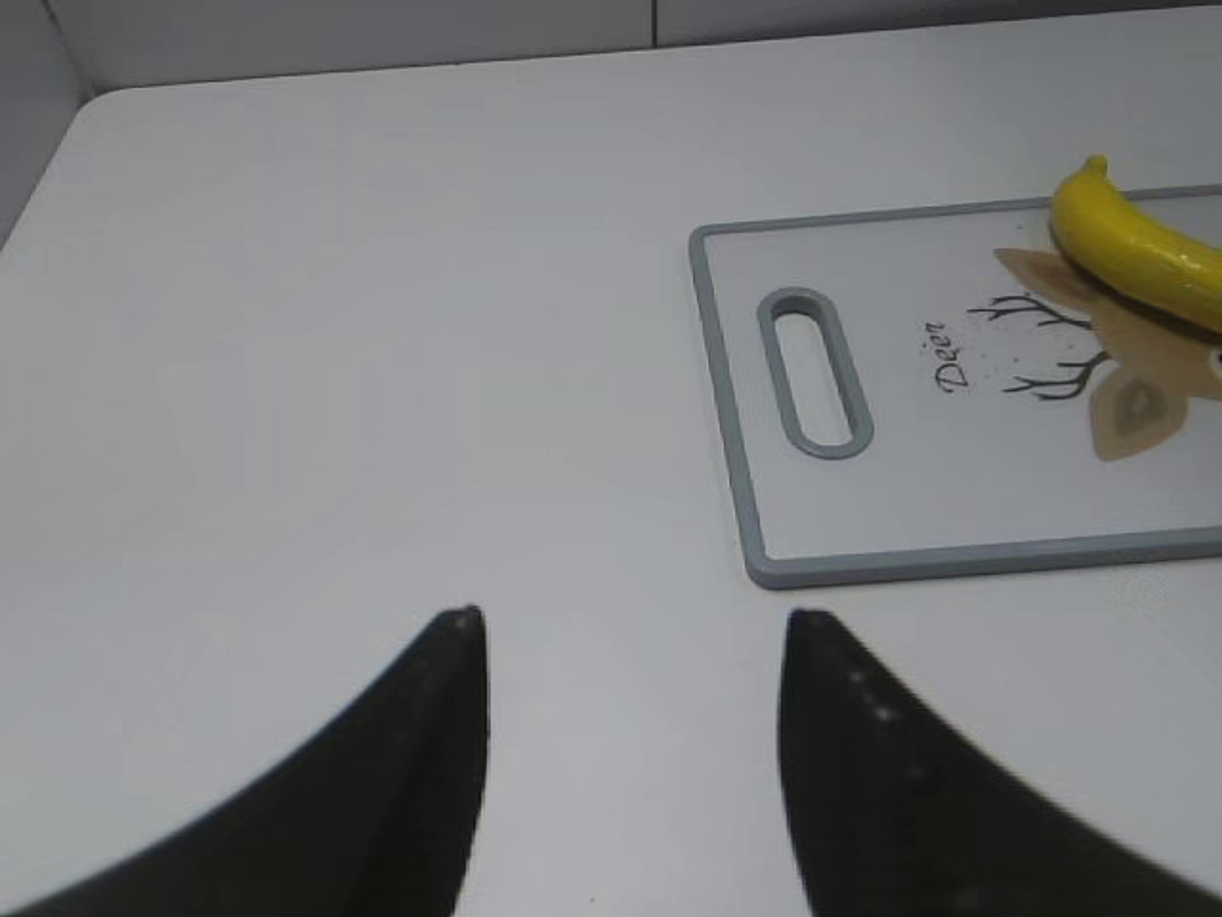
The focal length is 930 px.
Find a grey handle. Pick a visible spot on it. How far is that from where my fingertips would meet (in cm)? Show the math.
Where the fingertips would meet: pixel (633, 682), depth ≈ 12.0 cm
Grey handle: pixel (795, 300), depth ≈ 48.1 cm
Forward = object depth - fingertip depth = 48.1 - 12.0 = 36.1 cm
Right of the fingertips ≈ 9.0 cm
Down from the fingertips ≈ -9.8 cm
Total distance = sqrt(forward^2 + right^2 + down^2) = sqrt(36.1^2 + 9.0^2 + (-9.8)^2) = 38.5 cm
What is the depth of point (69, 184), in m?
0.59
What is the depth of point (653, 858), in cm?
31.8
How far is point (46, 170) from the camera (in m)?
0.60
